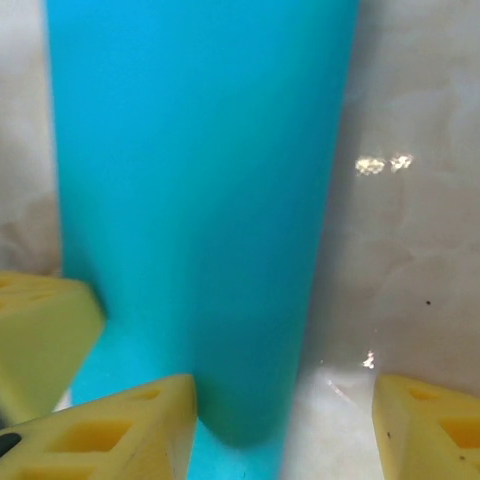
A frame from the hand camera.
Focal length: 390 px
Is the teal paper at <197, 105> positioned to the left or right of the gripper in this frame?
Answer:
left
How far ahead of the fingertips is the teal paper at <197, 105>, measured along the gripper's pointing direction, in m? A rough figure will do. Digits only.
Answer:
0.03
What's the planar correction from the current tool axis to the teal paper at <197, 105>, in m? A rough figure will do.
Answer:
0.02 left, then 0.06 up
